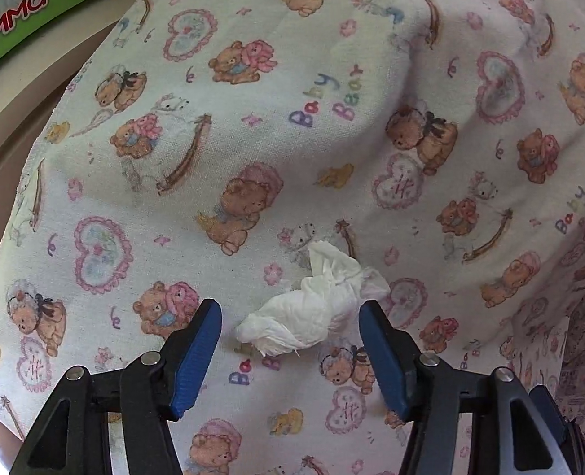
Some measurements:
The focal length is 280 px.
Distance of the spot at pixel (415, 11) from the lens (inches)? Approximately 3.1 in
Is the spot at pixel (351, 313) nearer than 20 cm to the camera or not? Yes
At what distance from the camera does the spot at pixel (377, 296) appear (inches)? Approximately 5.8 in
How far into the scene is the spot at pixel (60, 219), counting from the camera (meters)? Approximately 0.098 m
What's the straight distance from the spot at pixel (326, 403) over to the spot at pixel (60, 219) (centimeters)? Approximately 16.5 cm
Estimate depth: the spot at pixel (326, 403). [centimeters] Approximately 12.8 cm
